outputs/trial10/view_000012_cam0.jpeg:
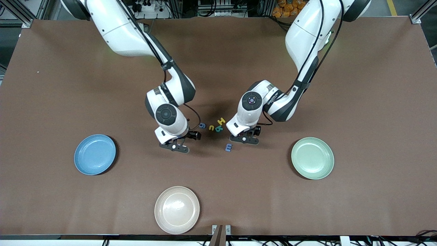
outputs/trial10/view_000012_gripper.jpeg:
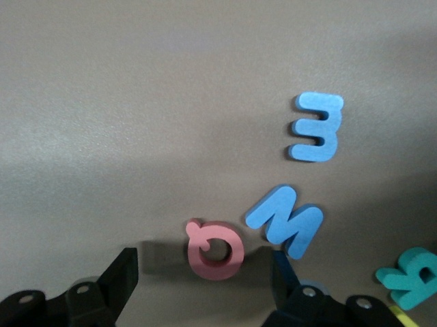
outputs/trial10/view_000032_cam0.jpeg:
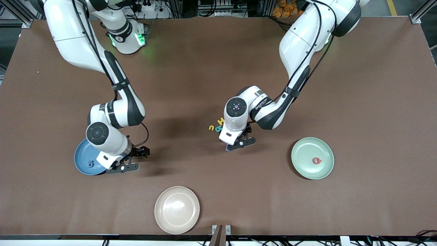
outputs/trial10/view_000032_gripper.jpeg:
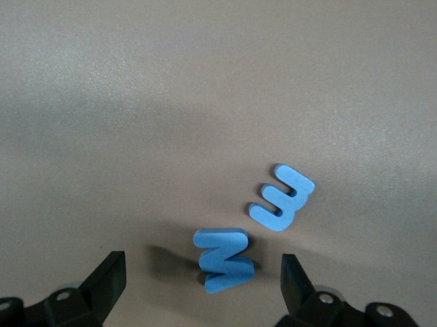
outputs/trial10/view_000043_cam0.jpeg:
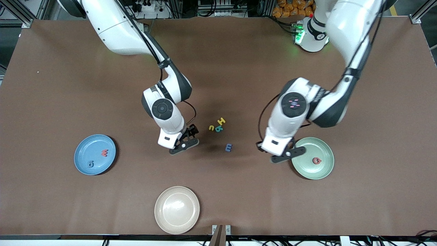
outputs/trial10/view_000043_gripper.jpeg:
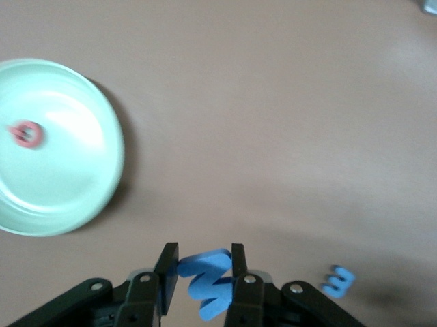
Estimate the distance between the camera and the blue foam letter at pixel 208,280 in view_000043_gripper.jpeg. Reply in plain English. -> Its depth is about 0.152 m.
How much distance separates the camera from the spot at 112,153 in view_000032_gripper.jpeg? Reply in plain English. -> The camera is 0.157 m from the spot at 112,153 in view_000032_gripper.jpeg.
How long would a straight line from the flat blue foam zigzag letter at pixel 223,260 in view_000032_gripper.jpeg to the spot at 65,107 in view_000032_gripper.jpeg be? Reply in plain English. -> Just about 0.130 m.
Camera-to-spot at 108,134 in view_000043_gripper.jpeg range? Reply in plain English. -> 0.308 m or so.
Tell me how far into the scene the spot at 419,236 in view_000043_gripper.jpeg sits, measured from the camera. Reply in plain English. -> 0.329 m from the camera.
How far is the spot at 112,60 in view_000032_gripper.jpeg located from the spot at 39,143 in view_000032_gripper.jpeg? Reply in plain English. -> Best guess: 0.067 m.
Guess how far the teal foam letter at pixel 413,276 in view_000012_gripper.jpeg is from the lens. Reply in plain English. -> Depth: 0.147 m.
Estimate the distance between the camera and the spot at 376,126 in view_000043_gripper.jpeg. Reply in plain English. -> That's 0.322 m.
